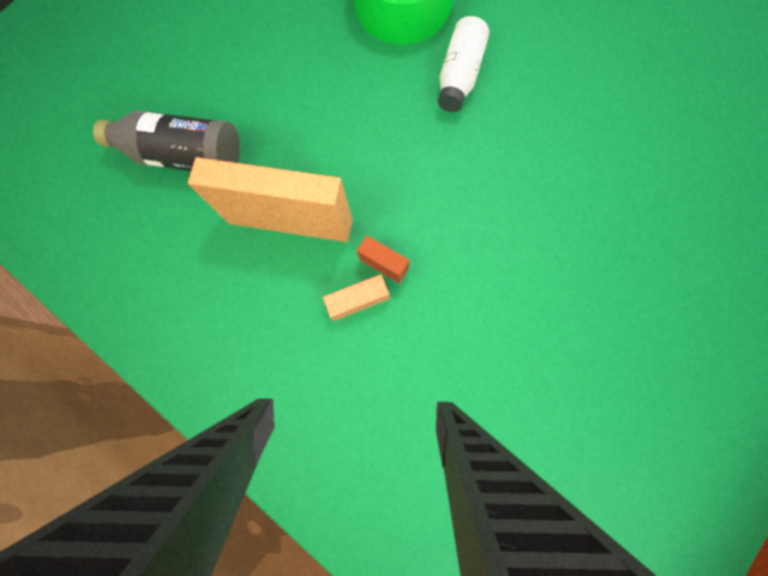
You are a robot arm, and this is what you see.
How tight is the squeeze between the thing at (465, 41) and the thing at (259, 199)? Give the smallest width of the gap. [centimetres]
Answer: 17.4
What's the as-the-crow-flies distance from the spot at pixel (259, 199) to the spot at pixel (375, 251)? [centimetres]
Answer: 12.7
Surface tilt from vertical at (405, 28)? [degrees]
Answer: 4
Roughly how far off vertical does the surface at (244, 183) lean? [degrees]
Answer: 90
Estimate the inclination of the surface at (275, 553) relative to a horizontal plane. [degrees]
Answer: 90
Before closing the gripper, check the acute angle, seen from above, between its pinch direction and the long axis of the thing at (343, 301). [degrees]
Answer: 23
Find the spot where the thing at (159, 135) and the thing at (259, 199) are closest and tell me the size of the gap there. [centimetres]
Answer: 2.3
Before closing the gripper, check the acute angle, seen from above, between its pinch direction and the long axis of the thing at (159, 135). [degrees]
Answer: 8
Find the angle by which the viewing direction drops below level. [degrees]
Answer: 76
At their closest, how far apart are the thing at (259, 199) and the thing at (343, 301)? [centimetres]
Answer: 5.7
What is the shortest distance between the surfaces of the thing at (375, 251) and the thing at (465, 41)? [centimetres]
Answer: 19.2
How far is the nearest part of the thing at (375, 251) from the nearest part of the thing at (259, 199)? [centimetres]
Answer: 2.3
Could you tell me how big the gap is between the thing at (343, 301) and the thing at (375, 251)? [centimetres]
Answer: 0.7
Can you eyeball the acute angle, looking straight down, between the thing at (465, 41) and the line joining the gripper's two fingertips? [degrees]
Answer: 74
